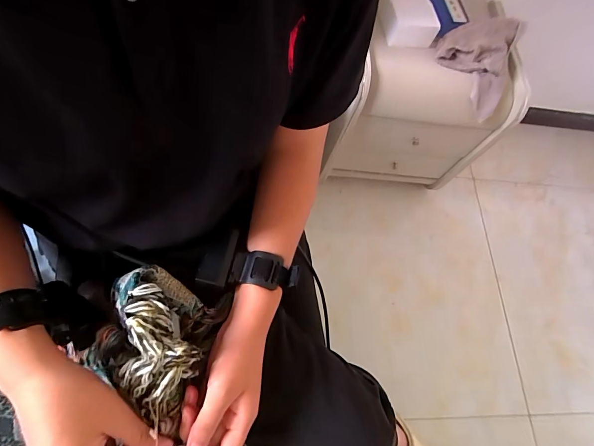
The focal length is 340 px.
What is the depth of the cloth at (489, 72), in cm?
82.1
